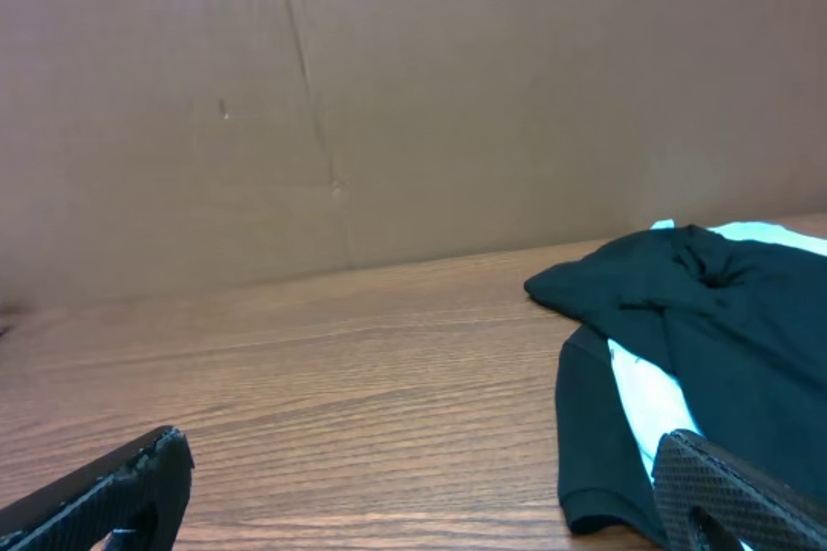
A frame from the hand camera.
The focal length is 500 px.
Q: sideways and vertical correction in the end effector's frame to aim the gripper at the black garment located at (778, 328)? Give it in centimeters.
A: 25.8 cm right, then 11.4 cm down
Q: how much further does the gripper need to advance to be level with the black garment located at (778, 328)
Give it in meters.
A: ~0.239 m
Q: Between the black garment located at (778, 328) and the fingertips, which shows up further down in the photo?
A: the fingertips
